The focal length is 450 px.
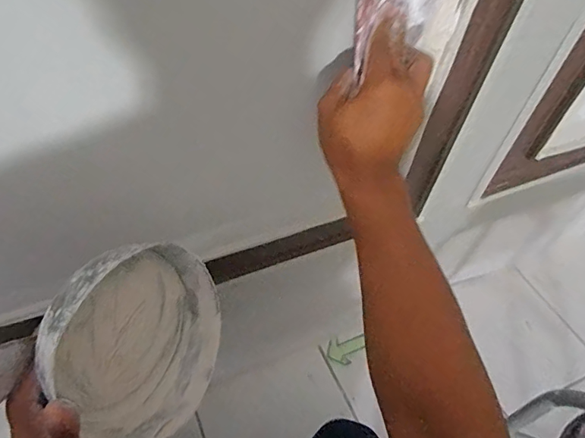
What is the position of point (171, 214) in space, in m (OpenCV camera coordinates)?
(-0.141, -0.006, 0.507)

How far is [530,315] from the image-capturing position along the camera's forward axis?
119.3 cm

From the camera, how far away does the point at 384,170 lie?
39.0cm

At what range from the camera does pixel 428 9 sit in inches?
17.29

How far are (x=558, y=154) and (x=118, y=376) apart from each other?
0.793 metres

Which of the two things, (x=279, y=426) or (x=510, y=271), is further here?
(x=510, y=271)

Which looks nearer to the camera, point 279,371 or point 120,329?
point 120,329

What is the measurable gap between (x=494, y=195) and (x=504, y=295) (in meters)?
0.493

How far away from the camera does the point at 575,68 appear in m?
0.641

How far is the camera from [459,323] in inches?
14.92

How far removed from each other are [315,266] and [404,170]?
42.0 cm

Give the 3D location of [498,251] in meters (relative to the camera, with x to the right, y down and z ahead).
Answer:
(0.518, 0.080, 1.166)

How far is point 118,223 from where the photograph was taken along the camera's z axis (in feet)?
1.554

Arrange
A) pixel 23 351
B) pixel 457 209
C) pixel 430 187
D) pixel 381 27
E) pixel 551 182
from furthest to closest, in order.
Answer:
pixel 551 182 → pixel 457 209 → pixel 430 187 → pixel 381 27 → pixel 23 351

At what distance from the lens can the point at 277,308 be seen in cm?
97.2

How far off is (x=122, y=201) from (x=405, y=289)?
0.968 feet

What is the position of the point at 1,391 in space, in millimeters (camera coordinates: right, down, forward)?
(-222, 131, 331)

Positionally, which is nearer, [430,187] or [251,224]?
[251,224]

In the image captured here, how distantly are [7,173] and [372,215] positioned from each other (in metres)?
0.319

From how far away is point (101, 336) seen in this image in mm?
386

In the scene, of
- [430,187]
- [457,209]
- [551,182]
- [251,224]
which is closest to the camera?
[251,224]

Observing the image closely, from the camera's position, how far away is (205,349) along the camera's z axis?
0.459 metres

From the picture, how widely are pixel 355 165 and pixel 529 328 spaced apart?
3.312 ft
